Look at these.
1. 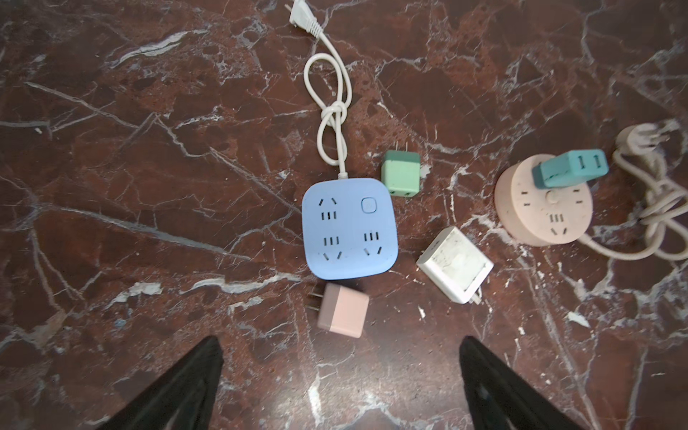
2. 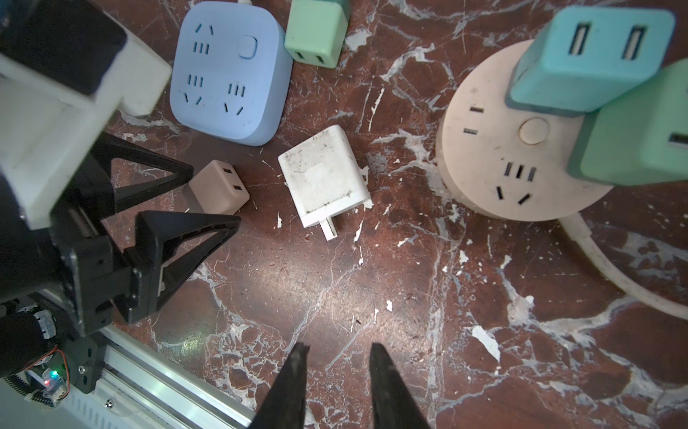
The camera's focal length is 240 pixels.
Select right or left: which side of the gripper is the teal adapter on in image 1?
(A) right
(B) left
(A)
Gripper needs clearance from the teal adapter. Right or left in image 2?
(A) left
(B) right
(A)
